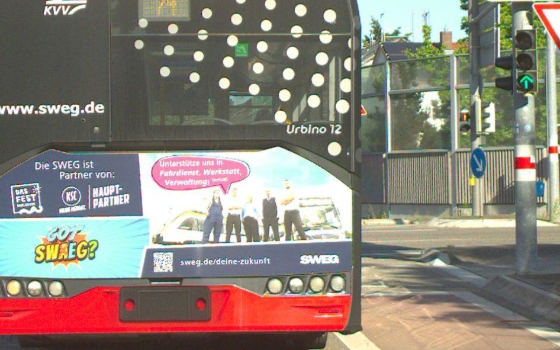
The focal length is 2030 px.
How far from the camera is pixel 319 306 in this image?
42.1 ft

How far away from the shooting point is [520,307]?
20.9 m

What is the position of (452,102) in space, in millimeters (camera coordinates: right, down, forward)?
(6077, -2549, 71666)

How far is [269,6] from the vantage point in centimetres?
1276

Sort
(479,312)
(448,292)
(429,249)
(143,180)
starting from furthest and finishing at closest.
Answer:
(429,249), (448,292), (479,312), (143,180)

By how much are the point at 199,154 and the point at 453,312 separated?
25.6ft

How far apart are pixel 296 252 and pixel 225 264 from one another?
1.49 ft

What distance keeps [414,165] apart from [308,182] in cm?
5670

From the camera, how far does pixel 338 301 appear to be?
12.8 metres

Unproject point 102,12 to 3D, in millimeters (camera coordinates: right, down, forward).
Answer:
(-1112, -1010, 12686)

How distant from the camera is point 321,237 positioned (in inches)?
503

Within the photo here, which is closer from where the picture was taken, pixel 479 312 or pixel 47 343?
pixel 47 343

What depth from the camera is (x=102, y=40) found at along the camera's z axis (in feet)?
41.7

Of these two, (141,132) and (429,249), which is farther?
(429,249)

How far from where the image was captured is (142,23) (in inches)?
500

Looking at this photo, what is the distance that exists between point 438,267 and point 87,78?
15124 mm

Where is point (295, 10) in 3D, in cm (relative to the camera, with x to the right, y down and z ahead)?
(10, -103, 1279)

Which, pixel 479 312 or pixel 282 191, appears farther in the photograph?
pixel 479 312

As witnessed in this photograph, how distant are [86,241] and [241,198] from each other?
1013mm

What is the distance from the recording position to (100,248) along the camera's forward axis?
12.7m

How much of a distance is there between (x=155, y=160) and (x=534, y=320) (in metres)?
7.48

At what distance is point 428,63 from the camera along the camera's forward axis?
68898 millimetres

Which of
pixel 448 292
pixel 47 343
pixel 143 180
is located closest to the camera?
pixel 143 180
